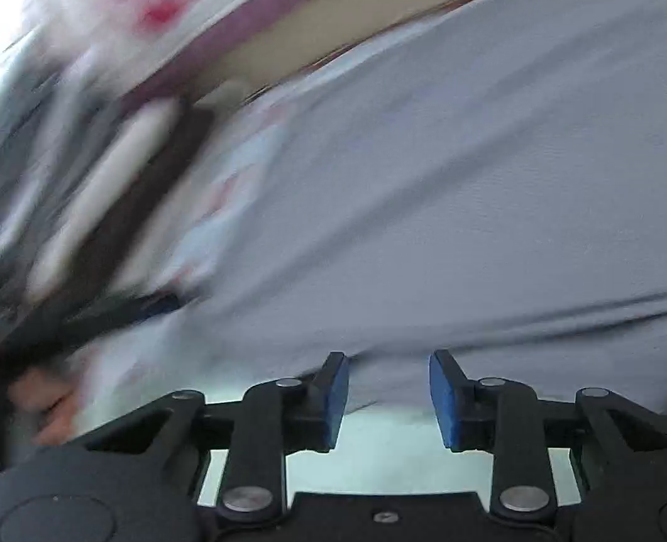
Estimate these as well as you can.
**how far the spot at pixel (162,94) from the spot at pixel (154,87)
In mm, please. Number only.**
23

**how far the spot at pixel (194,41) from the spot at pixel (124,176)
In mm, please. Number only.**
224

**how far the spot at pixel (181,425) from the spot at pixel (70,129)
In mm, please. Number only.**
599

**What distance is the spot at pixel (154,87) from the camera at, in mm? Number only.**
766

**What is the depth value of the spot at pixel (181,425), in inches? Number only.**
3.2

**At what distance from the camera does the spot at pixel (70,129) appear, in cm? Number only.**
53.8

